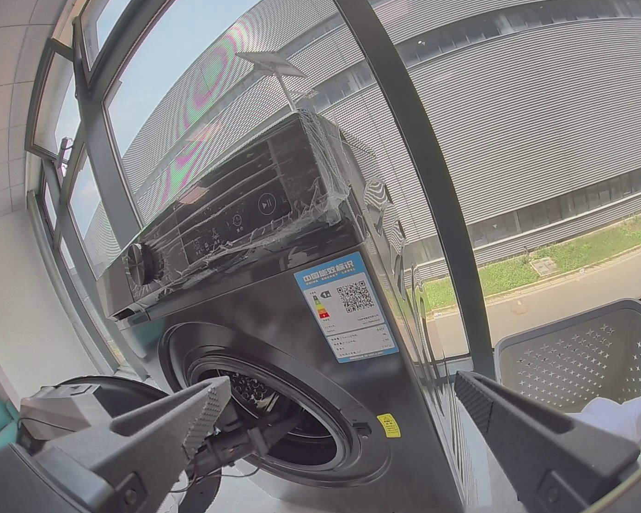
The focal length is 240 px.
When the spot at pixel [156, 168] and the spot at pixel [283, 447] are compared by camera distance, the farther is the spot at pixel [156, 168].
From the viewpoint of this photo, the spot at pixel [301, 193] is 7.6 in away.
Measured in 3D, the distance from the spot at pixel [332, 275] to the spot at pixel [470, 313] is 20.3 in.
The straight-line distance between the spot at pixel [283, 447] and the spot at pixel [367, 246] is 20.4 in.
